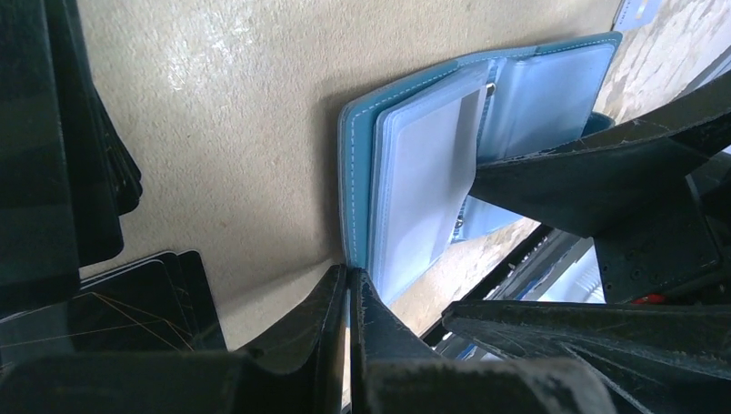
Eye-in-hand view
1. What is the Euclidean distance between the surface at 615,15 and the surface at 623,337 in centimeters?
18.2 cm.
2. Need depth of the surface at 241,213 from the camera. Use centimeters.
11.8 cm.
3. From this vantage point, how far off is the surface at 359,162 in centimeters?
12.1 cm.
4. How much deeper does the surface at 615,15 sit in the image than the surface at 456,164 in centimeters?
4.9 cm.
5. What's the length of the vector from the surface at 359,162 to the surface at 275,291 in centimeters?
6.1 cm.
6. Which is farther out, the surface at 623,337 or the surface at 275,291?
The surface at 275,291.
